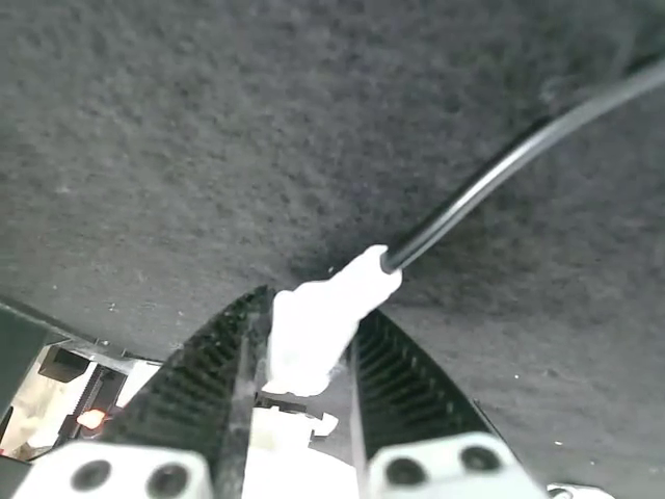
I'd like to know the distance between the loose two-prong plug seen at (x=317, y=317) and pixel (x=534, y=330). I need it in centimetres. Answer in a sentence.
=> It's about 5.5cm.
closer one? pixel (x=498, y=230) / pixel (x=534, y=330)
Answer in a sentence.
=> Pretty sure it's pixel (x=498, y=230).
depth of pixel (x=410, y=379) relative to pixel (x=349, y=101), how much more
I need it in centimetres. Answer in a sentence.
=> Pixel (x=410, y=379) is 2.3cm farther back.
Of pixel (x=264, y=204) and pixel (x=167, y=243), which lies nearer to the camera? Answer in a sentence.
=> Pixel (x=264, y=204) is nearer.
How far away does the loose two-prong plug seen at (x=317, y=317) sit from the point where this was shot (centimetres)? Answer in a sentence.
=> It's 11.0cm away.
What's the camera depth reading for pixel (x=74, y=260) (centimetres)? Tell me briefly.
=> Somewhere near 15.1cm.
